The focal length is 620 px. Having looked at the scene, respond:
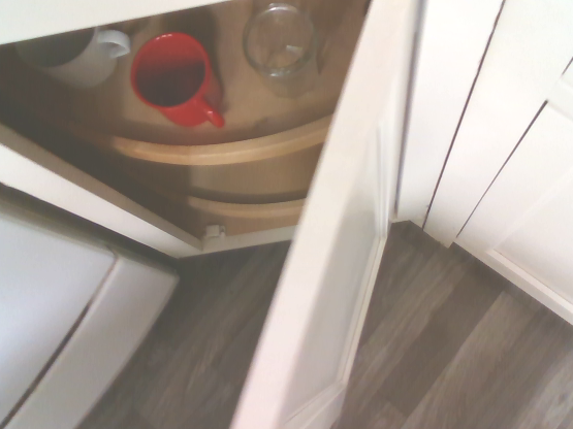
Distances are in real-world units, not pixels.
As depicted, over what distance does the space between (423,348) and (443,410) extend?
106 mm

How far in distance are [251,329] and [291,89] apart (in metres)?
0.560

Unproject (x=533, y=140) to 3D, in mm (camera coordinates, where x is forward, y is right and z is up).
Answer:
(556, 219, 66)

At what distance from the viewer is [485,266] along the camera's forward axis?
109.7 cm

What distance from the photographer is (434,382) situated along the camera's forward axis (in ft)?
3.530

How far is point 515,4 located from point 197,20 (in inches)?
18.32

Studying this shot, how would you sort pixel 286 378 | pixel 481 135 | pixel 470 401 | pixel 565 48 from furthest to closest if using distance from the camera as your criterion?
pixel 470 401 → pixel 481 135 → pixel 565 48 → pixel 286 378

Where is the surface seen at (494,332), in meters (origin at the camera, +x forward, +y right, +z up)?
(1.076, 0.354, -0.201)

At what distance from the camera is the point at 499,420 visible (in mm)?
1050

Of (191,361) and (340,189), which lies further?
(191,361)

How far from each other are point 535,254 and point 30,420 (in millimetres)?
736

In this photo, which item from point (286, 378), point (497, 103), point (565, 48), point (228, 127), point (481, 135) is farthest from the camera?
point (228, 127)

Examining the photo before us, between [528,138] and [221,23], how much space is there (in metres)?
0.403

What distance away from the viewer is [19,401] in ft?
2.807

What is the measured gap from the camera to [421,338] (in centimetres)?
109.2

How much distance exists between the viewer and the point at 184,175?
3.477ft

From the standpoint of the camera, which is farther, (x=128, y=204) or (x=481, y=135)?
(x=128, y=204)

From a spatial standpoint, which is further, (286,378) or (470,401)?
(470,401)

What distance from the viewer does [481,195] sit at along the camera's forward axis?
0.769 metres

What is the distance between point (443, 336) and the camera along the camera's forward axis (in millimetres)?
1087

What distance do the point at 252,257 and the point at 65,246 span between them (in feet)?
1.522

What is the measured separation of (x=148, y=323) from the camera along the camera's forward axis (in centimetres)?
107.6

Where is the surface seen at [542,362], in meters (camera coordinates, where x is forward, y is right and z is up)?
(1.057, 0.427, -0.247)
